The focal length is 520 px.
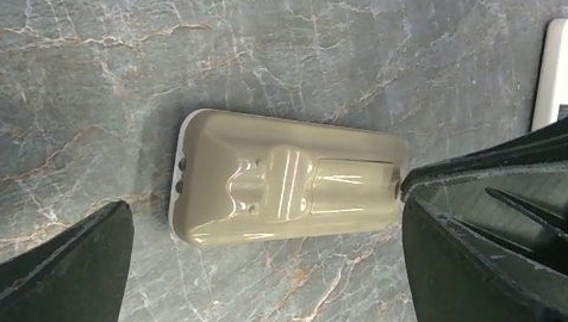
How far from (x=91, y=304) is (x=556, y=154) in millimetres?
185

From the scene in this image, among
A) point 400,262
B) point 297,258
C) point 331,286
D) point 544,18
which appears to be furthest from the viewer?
point 544,18

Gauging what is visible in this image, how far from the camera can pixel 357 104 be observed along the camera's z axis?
257 mm

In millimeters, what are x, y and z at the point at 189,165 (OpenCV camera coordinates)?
(-33, 1, 179)

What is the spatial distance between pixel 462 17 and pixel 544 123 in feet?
0.479

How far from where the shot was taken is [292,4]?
0.701ft

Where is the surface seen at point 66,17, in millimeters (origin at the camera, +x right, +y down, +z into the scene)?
(-66, -43, 152)

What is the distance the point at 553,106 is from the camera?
1.319 feet

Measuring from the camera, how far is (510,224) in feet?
0.744

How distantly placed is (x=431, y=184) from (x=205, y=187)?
0.104 metres

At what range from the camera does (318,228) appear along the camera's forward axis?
221 millimetres

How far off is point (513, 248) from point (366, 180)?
2.83 inches

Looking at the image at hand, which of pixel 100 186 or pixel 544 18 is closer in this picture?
pixel 100 186

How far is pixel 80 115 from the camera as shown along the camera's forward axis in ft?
0.527

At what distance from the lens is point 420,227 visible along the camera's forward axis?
150 millimetres

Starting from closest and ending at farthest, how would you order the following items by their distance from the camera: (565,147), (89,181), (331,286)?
(89,181) < (565,147) < (331,286)

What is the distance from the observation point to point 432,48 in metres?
0.295

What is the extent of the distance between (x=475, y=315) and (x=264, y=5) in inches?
5.64

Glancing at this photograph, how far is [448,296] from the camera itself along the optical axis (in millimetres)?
122

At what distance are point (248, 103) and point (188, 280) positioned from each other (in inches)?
2.93

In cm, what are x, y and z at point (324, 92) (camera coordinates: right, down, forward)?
(1.9, -3.2, 23.8)

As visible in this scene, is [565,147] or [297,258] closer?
[565,147]

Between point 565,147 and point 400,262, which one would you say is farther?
point 400,262
